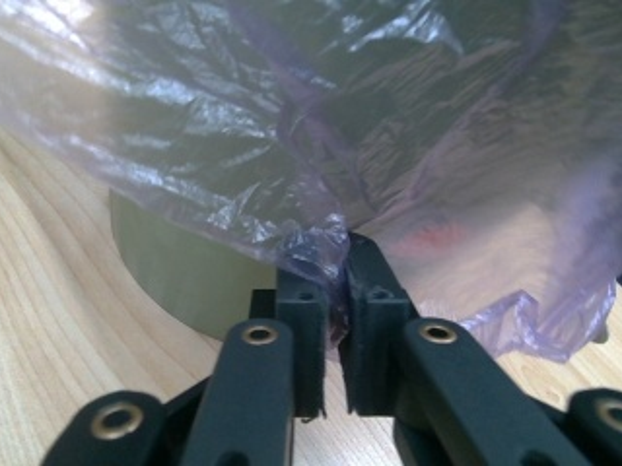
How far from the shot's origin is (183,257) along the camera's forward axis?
0.16 metres

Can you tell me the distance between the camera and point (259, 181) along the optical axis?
95mm

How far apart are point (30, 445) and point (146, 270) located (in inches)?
2.98

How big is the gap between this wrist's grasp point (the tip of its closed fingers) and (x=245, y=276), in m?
0.05

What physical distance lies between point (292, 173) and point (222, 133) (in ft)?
0.06

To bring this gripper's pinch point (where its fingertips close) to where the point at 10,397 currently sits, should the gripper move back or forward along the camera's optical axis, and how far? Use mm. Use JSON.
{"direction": "forward", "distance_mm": 36}

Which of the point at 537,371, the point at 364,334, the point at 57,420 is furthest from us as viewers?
the point at 537,371

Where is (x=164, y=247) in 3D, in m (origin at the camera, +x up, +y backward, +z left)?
(-0.006, -0.162, 0.057)

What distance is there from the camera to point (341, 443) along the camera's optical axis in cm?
19.3

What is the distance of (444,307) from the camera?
166mm

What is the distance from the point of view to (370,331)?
3.10 inches

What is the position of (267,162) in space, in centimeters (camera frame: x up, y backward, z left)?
(1.6, -9.3, 1.0)

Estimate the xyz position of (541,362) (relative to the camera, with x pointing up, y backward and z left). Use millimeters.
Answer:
(-84, -284, -150)

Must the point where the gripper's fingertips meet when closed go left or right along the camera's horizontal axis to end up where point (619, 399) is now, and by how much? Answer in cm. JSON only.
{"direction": "right", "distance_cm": 3.9}

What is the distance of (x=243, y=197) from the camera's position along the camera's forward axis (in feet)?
0.32

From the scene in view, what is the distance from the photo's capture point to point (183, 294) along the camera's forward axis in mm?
177

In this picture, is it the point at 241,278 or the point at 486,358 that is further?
the point at 241,278

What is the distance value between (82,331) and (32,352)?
0.77 inches

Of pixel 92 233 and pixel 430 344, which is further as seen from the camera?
pixel 92 233

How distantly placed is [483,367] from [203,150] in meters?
0.07

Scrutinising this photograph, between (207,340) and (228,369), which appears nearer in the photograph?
(228,369)

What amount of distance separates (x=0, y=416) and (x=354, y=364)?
0.460 feet

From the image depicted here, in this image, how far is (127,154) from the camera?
0.10 metres

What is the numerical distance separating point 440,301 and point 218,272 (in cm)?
8.5

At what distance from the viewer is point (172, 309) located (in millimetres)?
190

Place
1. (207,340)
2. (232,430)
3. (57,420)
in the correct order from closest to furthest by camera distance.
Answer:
(232,430), (57,420), (207,340)

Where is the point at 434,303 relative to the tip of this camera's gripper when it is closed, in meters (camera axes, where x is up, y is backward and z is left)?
(-0.021, -0.052, -0.045)
